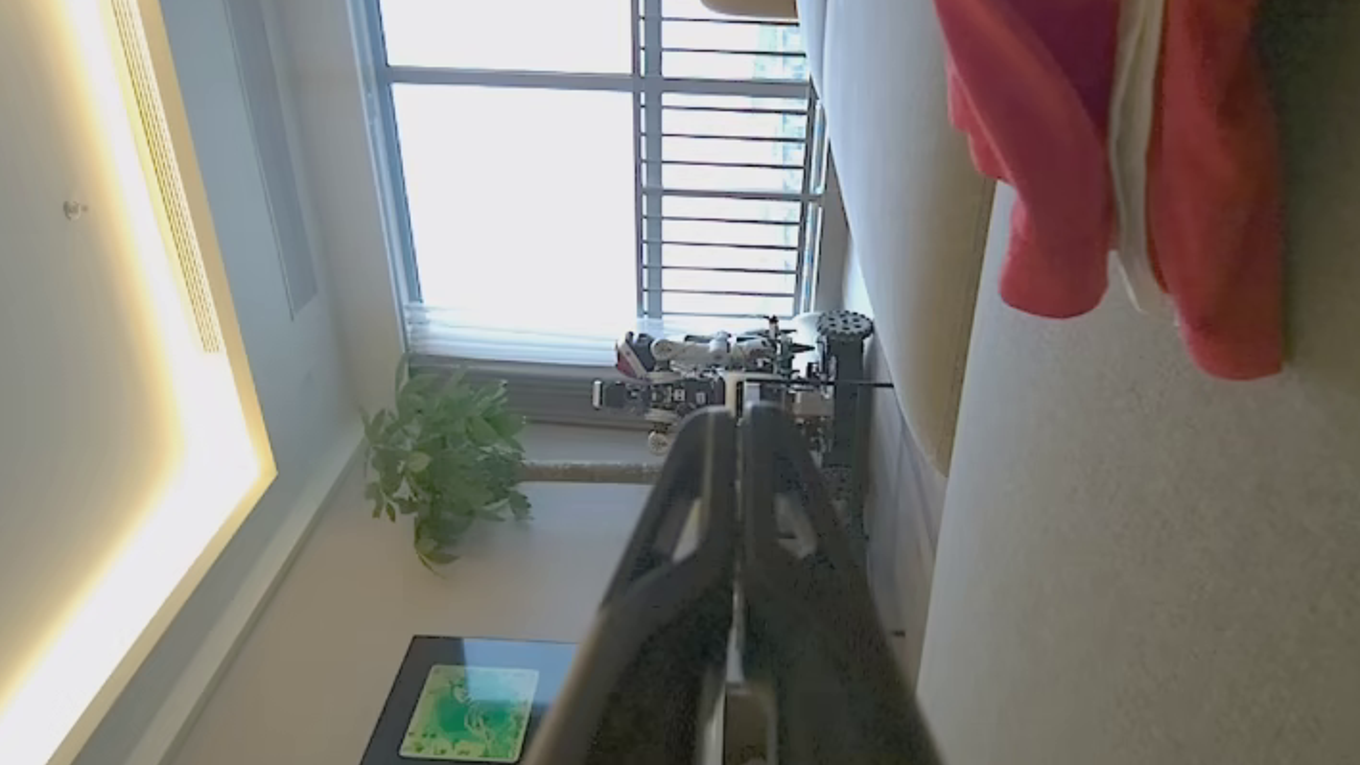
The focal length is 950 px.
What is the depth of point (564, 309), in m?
4.782
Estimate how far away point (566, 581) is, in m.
3.774
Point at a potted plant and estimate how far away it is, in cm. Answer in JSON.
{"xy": [447, 461], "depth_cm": 394.3}
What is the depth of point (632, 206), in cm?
449.6
